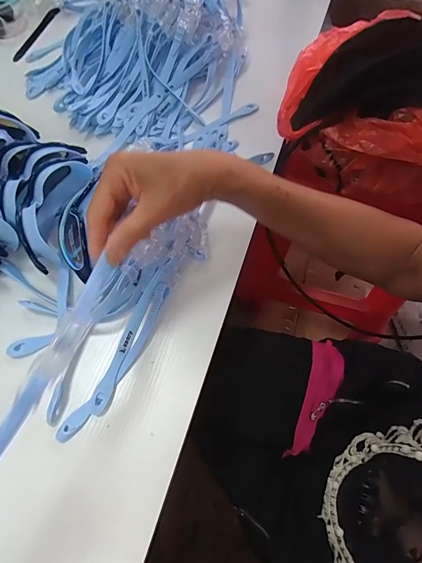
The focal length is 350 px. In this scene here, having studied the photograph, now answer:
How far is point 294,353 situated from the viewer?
516 mm

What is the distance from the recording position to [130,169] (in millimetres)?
288

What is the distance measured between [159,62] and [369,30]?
29.0 centimetres

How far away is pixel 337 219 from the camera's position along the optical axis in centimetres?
35.0

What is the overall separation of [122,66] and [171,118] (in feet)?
0.39

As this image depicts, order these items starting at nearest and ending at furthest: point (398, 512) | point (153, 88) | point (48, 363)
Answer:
point (48, 363)
point (398, 512)
point (153, 88)

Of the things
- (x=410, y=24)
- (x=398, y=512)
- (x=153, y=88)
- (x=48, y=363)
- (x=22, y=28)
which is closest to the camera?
(x=48, y=363)

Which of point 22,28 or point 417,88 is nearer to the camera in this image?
point 417,88

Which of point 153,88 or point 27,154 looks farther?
point 153,88

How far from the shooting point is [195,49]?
1.717 ft

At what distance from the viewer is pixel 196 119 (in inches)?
19.93

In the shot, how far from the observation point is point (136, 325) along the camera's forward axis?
38.1cm

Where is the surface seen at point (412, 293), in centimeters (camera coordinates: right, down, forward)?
(23.2, 1.3, 38.8)

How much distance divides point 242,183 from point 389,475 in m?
0.32

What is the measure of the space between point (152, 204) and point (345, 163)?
0.26 meters

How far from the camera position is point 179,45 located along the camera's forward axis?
0.50m

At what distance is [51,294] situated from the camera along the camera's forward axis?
0.41 metres

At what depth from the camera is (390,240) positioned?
0.35m

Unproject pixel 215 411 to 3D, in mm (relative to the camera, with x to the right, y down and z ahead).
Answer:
(9, 188, 508)

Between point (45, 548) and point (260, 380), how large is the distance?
0.31 m

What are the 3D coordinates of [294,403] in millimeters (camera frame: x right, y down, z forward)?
(123, 178, 503)

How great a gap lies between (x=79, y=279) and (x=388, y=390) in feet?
1.29

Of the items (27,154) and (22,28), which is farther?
(22,28)
